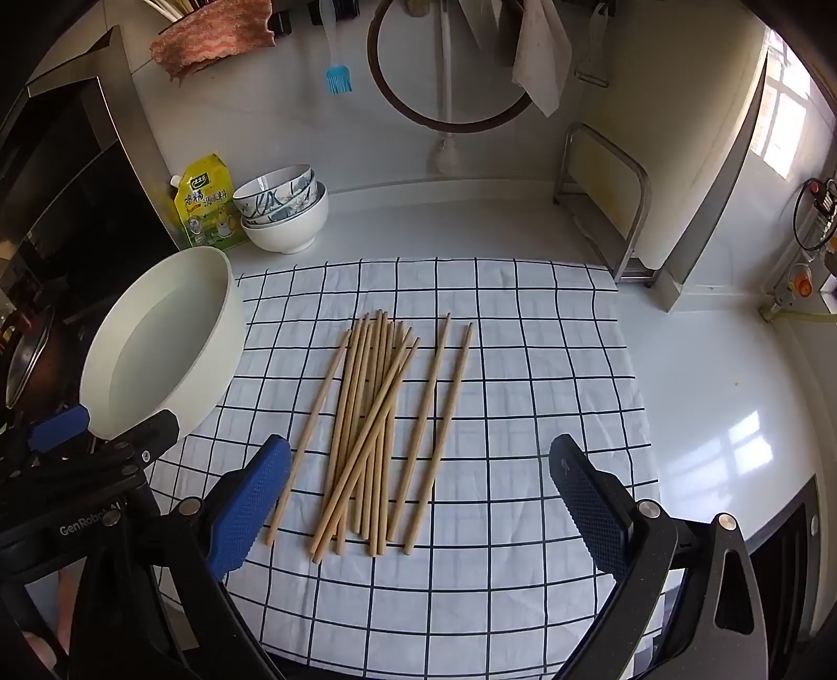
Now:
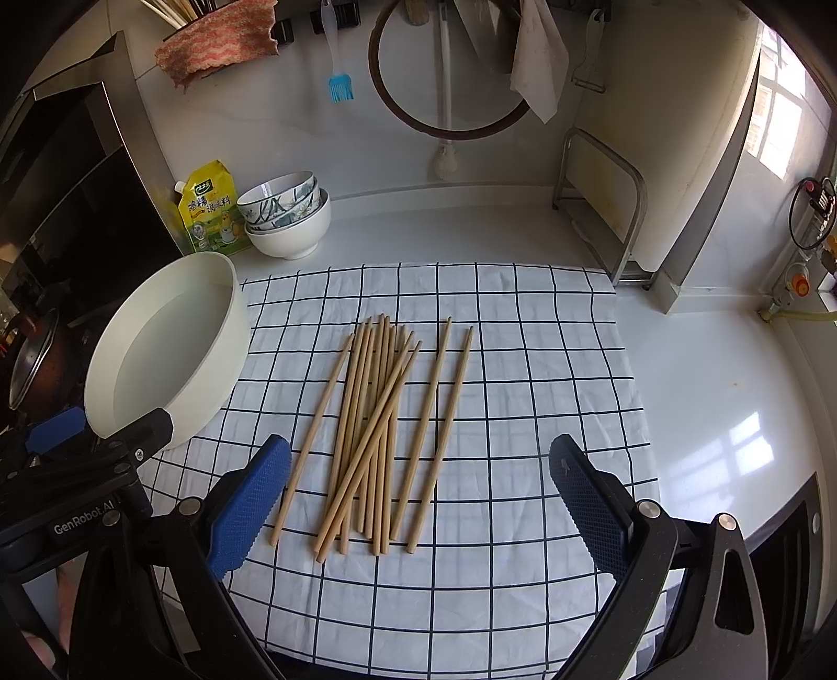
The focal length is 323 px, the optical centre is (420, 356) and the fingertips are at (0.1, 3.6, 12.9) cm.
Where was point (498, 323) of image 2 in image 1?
[498, 320]
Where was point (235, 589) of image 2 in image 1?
[231, 589]
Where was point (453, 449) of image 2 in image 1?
[451, 448]
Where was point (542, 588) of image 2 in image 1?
[540, 590]
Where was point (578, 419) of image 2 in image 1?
[578, 418]
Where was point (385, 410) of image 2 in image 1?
[382, 409]
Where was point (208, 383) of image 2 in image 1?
[204, 380]
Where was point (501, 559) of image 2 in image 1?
[499, 560]
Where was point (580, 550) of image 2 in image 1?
[580, 550]
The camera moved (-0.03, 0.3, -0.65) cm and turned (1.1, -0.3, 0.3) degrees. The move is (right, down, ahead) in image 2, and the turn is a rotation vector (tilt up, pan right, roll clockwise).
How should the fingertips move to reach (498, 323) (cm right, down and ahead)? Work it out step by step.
Match in image 1: (498, 320)
Lens distortion: small
With the camera's turn undone = (498, 320) rotated by (-1.1, 0.3, -0.3) degrees = (499, 326)
Parallax in y = 326 − 323 = 3 px, too small to triangulate
Estimated depth ≈ 35.8 cm
Right of the camera ≈ 8.9 cm
Down from the camera ≈ -3.8 cm
From the fingertips = (right, down, depth) − fingertips = (8.9, -3.8, 35.8) − (0.1, 3.6, 12.9) = (8.8, -7.4, 22.9) cm
Is that point where the fingertips would close? no
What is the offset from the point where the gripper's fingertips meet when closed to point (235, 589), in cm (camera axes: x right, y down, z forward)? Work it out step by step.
Match in image 1: (231, 589)
Lens distortion: too large to triangulate
Estimated depth ≈ 20.6 cm
Right of the camera ≈ -17.4 cm
Down from the camera ≈ 21.9 cm
From the fingertips = (right, down, depth) − fingertips = (-17.4, 21.9, 20.6) − (0.1, 3.6, 12.9) = (-17.5, 18.3, 7.7) cm
Is that point where the fingertips would close? no
